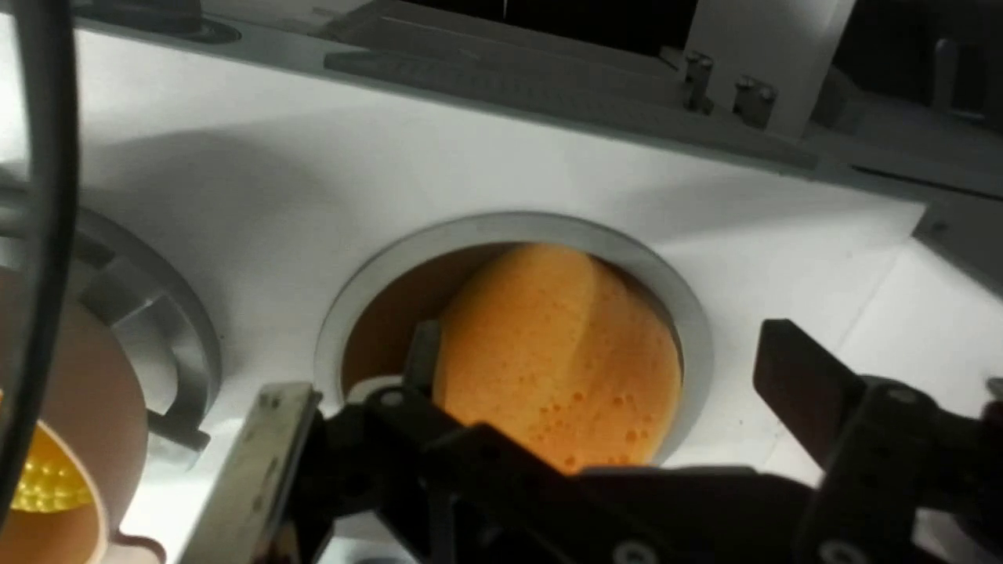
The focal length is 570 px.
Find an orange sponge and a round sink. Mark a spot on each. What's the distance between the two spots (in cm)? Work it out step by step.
Orange sponge: at (560, 352), depth: about 20.7 cm
Round sink: at (518, 225), depth: about 21.0 cm
Difference in the image plane: about 4.9 cm
Depth difference = 21.0 - 20.7 = 0.3 cm
Total distance = sqrt(difference in the image plane^2 + depth difference^2) = sqrt(4.9^2 + 0.3^2) = 4.9 cm
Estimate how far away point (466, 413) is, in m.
0.209
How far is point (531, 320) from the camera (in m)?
0.212
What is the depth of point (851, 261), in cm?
22.3
